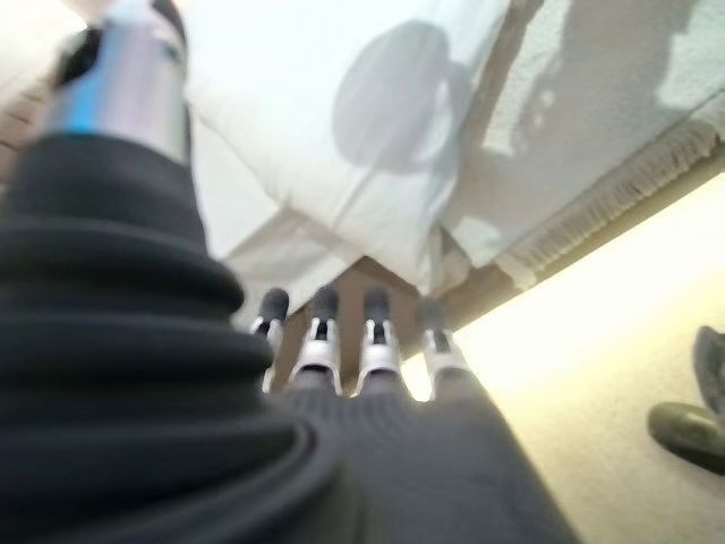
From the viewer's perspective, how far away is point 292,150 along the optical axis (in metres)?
0.467

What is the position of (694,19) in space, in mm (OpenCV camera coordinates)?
(372, -236, 373)

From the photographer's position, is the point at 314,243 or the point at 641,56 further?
the point at 314,243

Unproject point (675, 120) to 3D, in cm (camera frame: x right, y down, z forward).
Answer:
(35.1, -13.1, 37.5)

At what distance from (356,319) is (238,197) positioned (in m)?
0.297

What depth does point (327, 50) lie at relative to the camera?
0.480 meters

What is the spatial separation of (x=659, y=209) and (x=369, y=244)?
1.178 feet

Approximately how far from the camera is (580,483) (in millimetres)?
466

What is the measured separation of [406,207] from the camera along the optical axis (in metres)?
0.400

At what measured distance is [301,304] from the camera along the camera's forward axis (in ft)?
2.165

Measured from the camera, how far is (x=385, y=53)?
1.410ft

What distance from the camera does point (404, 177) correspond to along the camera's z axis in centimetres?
39.5

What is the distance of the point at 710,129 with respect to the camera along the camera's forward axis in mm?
376

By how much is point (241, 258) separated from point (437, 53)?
1.373 feet

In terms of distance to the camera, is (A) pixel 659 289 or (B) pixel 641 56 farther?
(A) pixel 659 289

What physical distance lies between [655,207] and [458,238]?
9.43 inches

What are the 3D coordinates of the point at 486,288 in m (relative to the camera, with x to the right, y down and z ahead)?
(0.207, 0.057, 0.493)

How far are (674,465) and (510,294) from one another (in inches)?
10.33

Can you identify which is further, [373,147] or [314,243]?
[314,243]

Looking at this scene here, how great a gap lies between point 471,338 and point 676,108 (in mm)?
386

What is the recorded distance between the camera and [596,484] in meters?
0.457
